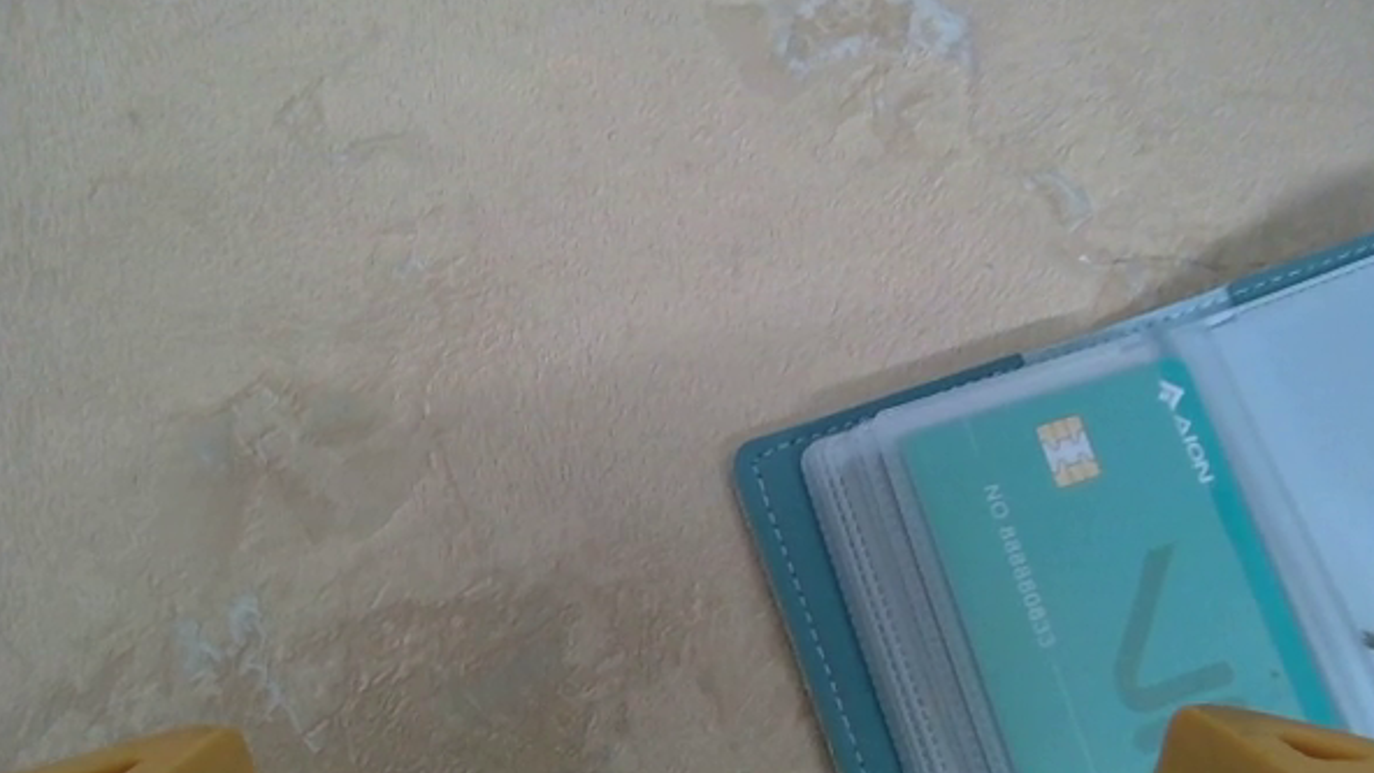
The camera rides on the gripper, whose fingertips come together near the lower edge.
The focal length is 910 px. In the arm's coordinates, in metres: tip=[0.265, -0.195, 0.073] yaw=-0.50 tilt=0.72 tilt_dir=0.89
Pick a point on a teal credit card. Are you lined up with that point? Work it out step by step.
Teal credit card: at (1119, 595)
Where the gripper would land if lowered straight down: (641, 718)
Error right in the image ~ 0.078 m
Error up in the image ~ 0.020 m
Image right, in the arm's axes = (cos(yaw), sin(yaw)) = (cos(-0.50), sin(-0.50)) = (0.878, -0.479)
Image up, in the arm's axes = (-sin(yaw), cos(yaw)) = (0.479, 0.878)
Move = error right * image right + error up * image up = 0.078 * (0.878, -0.479) + 0.020 * (0.479, 0.878) = (0.078, -0.020) m
Goal = tip + move = (0.265, -0.195) + (0.078, -0.020) = (0.343, -0.215) m
Distance to move = sqrt(0.078**2 + (-0.020)**2) = 0.081 m
Lined up (within 0.02 m)? 0.081 >= 0.02, so no
